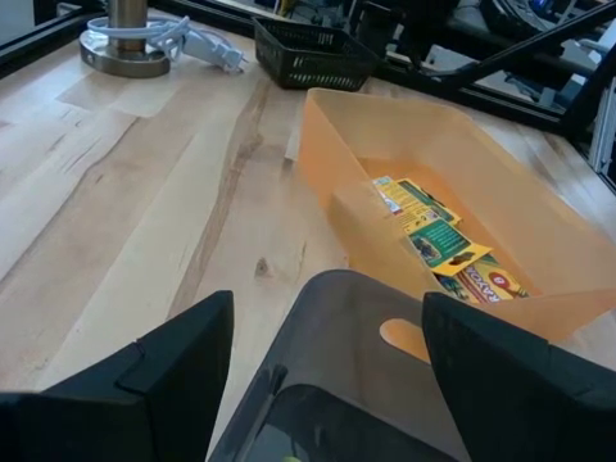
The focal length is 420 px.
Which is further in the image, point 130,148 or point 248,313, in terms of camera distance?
point 130,148

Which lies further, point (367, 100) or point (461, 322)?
point (367, 100)

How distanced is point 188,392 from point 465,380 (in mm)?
55

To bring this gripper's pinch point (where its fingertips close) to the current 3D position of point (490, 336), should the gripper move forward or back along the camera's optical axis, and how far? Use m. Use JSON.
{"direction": "back", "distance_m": 0.031}

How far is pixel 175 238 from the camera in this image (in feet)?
0.941

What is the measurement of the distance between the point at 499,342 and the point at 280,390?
16.6 cm

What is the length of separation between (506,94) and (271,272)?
0.637 m

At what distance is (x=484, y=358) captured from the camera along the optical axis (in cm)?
7.9

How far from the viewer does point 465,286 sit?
318 mm

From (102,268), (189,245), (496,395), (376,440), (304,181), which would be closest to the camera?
(496,395)

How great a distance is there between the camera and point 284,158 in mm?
409

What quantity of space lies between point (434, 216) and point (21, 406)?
34.8cm

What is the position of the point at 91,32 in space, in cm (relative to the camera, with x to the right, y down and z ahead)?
(-24.0, -21.9, 44.8)

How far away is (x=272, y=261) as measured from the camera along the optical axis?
11.75 inches

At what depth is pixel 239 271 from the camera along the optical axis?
28.2 centimetres

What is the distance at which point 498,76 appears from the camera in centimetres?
82.5

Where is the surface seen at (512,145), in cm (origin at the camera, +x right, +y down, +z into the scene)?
(29.9, -12.5, 61.9)

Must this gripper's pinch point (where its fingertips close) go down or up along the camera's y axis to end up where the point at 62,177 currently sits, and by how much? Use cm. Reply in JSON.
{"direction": "up", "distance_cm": 6.0}

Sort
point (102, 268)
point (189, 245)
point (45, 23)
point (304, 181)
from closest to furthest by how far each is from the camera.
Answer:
point (102, 268)
point (189, 245)
point (304, 181)
point (45, 23)

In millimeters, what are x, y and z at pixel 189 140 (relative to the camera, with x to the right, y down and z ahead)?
(-111, -84, 384)

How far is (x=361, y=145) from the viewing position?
444 mm

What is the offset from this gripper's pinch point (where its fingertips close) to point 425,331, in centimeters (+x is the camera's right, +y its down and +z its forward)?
(2.4, 0.6, -0.3)

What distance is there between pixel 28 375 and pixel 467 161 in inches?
16.29

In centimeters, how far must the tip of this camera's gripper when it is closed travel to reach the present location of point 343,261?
21.1

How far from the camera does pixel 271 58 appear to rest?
542mm

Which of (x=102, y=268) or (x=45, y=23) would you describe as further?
(x=45, y=23)

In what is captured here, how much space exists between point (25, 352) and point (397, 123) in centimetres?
38.1
